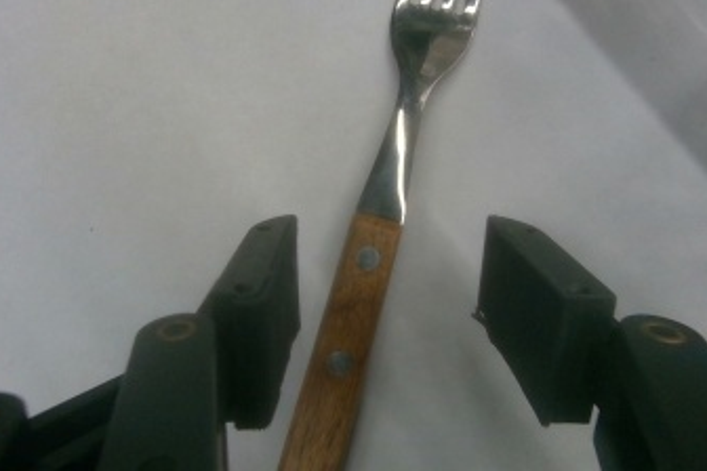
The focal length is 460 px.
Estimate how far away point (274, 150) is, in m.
0.134
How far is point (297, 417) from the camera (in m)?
0.116
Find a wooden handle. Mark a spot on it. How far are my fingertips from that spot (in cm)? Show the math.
Where the fingertips would meet: at (384, 245), depth ≈ 11.2 cm
Wooden handle: at (320, 436), depth ≈ 11.5 cm
Forward = object depth - fingertip depth = 11.5 - 11.2 = 0.3 cm
Right of the fingertips ≈ -1.6 cm
Down from the fingertips ≈ 4.8 cm
Straight-line distance = sqrt(forward^2 + right^2 + down^2) = sqrt(0.3^2 + (-1.6)^2 + 4.8^2) = 5.1 cm
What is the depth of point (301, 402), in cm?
11.7
